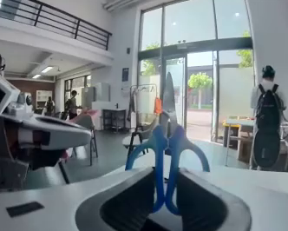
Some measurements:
Operator: Could you check which is nearer to the camera, the point at (263,105) or the point at (89,168)?
Robot: the point at (263,105)
Operator: So which is further, the point at (81,64) or the point at (246,130)?
Robot: the point at (81,64)
Operator: dist the point at (263,105) to the point at (81,64)?
Robot: 21.1 feet
